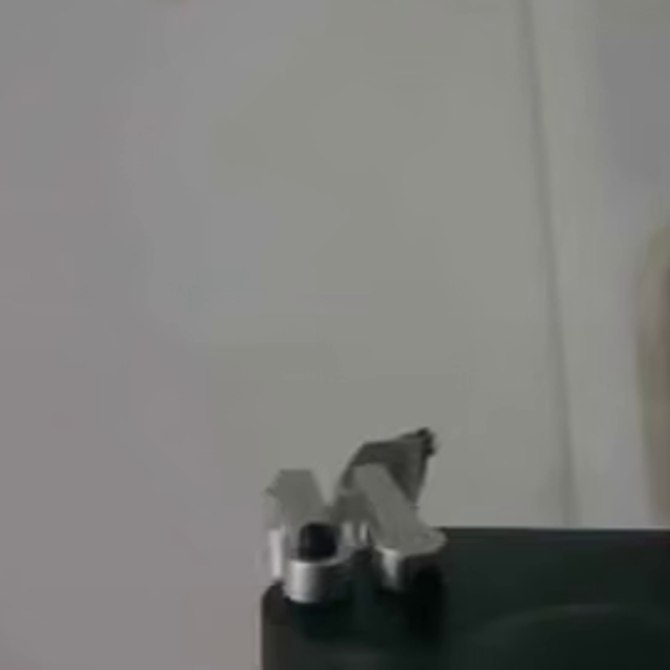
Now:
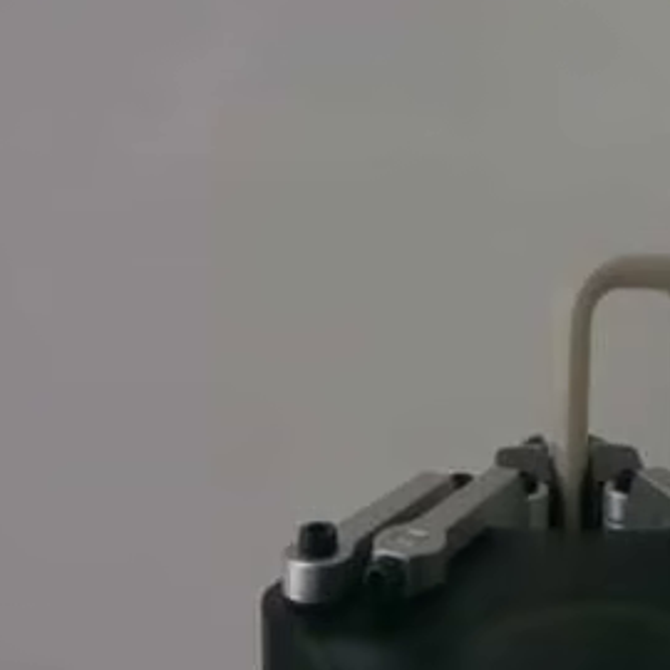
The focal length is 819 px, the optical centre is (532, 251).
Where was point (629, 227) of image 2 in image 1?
[284, 385]
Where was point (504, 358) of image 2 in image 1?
[150, 543]
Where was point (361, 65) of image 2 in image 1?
out of view
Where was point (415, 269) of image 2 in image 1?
[40, 450]
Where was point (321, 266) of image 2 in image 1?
out of view
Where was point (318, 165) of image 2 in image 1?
out of view
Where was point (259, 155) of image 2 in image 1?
out of view
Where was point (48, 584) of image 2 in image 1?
out of view
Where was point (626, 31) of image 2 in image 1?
[270, 178]
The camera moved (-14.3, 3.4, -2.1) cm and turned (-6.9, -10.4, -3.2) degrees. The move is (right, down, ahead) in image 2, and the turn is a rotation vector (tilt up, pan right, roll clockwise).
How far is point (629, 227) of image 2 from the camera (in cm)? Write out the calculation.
Same point in image 1: (284, 385)
Lens distortion: small
Corrected for the turn = (284, 385) rotated by (6.9, 10.4, 3.2) degrees = (437, 273)
Parallax in x = 437 − 629 = -192 px
Pixels from centre = 437 − 532 = -95 px
Depth = (focal length × move right − pixels from centre × move ahead) / parallax = (819 × (-14.3) − (-95) × (-2.1)) / (-192) = (-11711.7 − 199.5) / (-192) = -11911.2 / (-192) = 62.0 cm
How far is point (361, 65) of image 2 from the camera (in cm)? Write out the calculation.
Same point in image 1: out of view, so can't triangulate
Depth ≈ 61.6 cm
